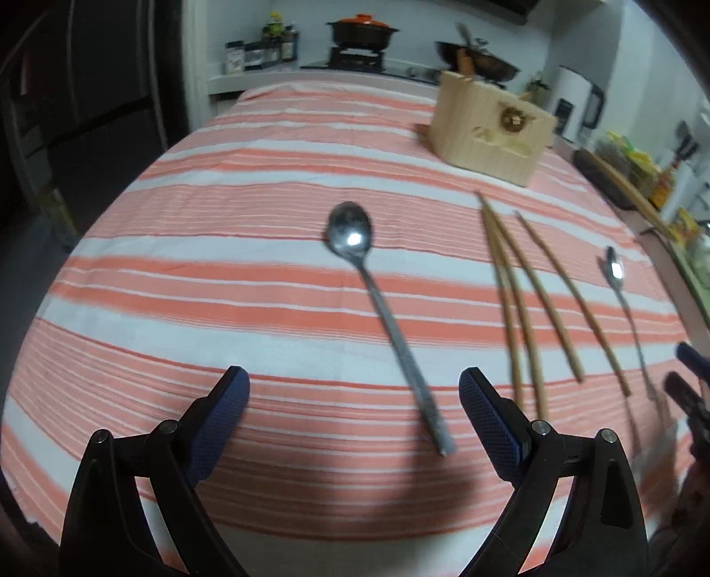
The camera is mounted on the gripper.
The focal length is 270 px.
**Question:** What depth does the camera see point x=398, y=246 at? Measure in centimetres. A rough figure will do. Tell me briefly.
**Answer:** The depth of point x=398, y=246 is 21 centimetres.

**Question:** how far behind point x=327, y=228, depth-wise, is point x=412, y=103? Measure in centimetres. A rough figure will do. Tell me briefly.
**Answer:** Relative to point x=327, y=228, point x=412, y=103 is further back by 34 centimetres.

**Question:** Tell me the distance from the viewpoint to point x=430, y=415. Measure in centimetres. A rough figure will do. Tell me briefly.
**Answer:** In camera coordinates, point x=430, y=415 has a depth of 13 centimetres.

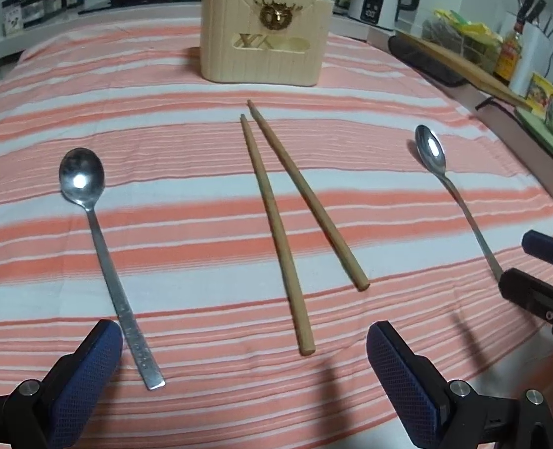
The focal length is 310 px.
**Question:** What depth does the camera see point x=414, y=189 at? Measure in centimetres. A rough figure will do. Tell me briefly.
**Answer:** The depth of point x=414, y=189 is 26 centimetres.

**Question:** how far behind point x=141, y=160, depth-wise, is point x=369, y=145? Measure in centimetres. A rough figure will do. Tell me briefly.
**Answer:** Relative to point x=141, y=160, point x=369, y=145 is further back by 7 centimetres.

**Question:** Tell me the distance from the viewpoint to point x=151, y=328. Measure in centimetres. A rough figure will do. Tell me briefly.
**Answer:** In camera coordinates, point x=151, y=328 has a depth of 14 centimetres.

